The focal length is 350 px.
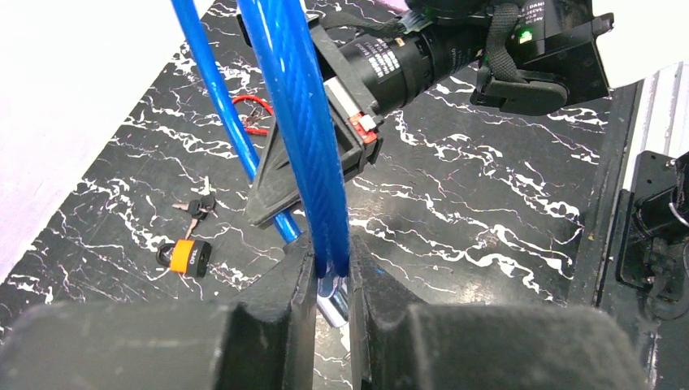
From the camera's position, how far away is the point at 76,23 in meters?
0.46

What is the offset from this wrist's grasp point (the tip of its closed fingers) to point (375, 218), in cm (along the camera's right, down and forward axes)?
(5.4, 1.0, 33.8)

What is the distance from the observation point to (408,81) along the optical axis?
0.773 ft

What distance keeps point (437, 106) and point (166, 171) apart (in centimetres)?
42.8

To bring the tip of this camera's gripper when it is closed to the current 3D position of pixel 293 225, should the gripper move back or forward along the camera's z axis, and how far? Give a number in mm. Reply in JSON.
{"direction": "forward", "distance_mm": 76}

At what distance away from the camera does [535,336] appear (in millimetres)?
32

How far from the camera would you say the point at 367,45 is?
0.751 feet

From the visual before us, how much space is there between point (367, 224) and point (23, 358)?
0.46m

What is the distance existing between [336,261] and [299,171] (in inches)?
1.38

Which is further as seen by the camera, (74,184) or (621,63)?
(74,184)

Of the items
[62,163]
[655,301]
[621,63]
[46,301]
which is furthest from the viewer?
[62,163]

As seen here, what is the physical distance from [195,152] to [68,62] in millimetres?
196

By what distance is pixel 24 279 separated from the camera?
1.592 ft

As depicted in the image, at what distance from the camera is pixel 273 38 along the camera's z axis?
7.1 cm

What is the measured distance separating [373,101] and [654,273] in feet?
1.49

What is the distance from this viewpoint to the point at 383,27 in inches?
9.22

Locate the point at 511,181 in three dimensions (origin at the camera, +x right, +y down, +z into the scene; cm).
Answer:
(24.6, -2.4, 49.5)

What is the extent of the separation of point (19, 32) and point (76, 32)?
0.07 m

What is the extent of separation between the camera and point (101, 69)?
51.5 cm

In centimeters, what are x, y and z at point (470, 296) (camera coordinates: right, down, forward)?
(16.7, 12.4, 44.3)

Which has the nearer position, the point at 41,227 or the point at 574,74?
the point at 574,74

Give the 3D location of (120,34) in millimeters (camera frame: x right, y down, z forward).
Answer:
(-327, -246, 522)

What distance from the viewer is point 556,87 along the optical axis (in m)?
0.22

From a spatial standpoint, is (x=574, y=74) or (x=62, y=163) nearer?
(x=574, y=74)

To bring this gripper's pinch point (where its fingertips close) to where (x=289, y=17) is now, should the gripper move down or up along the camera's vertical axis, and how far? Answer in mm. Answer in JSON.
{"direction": "up", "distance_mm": 54}

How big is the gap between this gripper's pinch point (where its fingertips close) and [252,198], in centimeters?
8.9

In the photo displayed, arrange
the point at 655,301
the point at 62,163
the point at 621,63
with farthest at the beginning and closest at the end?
the point at 62,163, the point at 655,301, the point at 621,63
